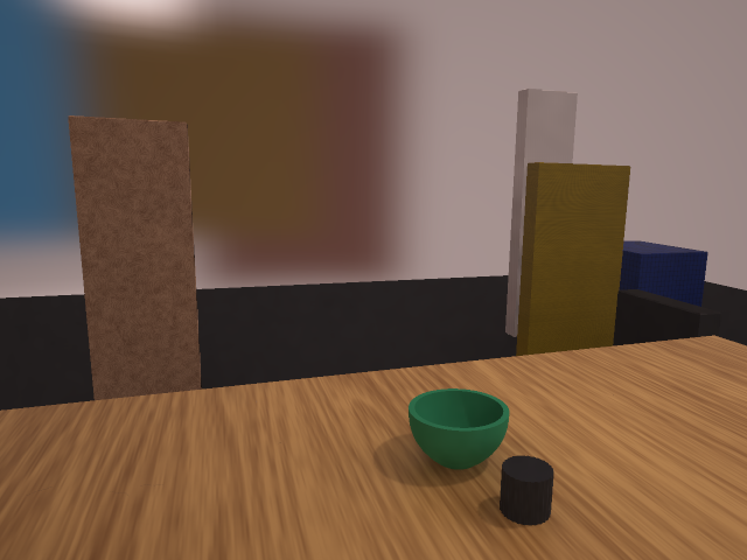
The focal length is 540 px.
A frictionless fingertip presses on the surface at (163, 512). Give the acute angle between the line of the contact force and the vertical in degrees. 0°.
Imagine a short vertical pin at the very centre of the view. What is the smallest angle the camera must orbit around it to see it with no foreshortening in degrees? 11°.
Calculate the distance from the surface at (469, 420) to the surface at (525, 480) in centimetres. 11.5 centimetres.
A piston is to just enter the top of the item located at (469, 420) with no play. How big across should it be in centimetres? 7.1 centimetres.
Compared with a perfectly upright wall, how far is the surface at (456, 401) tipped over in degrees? 8°.
